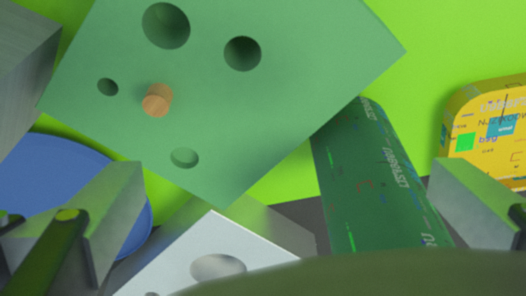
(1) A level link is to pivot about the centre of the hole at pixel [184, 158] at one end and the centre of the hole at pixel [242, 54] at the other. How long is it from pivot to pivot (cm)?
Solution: 7.2 cm
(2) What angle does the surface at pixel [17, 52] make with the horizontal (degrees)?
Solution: 90 degrees
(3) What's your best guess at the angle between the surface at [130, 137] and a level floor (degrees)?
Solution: 0 degrees
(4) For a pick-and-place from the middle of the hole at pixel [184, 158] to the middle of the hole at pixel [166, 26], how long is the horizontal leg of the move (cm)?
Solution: 7.6 cm
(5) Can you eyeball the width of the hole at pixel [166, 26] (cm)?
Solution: 2.2 cm
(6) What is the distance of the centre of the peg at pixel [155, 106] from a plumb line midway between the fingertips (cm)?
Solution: 5.9 cm
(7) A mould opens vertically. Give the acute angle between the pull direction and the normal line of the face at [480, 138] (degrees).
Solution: 0 degrees
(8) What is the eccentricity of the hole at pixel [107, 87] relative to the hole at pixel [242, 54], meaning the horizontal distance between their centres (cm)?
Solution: 6.9 cm
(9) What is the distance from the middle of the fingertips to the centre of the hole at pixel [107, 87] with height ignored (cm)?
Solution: 8.4 cm
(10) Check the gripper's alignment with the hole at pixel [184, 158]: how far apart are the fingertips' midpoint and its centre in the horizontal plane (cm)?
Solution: 7.6 cm
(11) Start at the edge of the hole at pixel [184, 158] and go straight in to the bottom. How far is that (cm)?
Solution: 0.6 cm
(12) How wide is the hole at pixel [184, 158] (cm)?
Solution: 1.6 cm
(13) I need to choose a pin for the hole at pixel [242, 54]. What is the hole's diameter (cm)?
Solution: 1.8 cm
